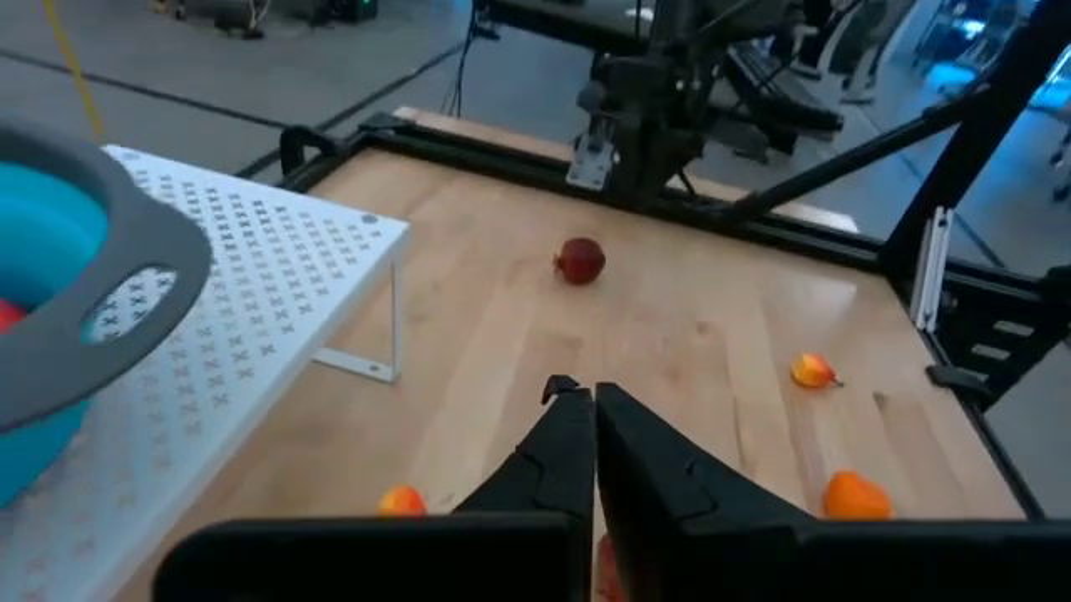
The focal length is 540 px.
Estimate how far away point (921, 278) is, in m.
0.64
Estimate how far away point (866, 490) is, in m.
0.38
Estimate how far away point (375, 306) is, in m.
0.49
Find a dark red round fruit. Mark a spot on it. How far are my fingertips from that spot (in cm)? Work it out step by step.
Where the fingertips would meet: at (589, 401), depth ≈ 11.0 cm
Dark red round fruit: at (581, 260), depth ≈ 55.1 cm
Ahead = object depth − fingertip depth = 55.1 − 11.0 = 44.1 cm
Right of the fingertips ≈ 3.2 cm
Down from the fingertips ≈ -6.6 cm
Total distance = √(ahead² + right² + down²) = √(44.1² + 3.2² + (-6.6)²) = 44.7 cm
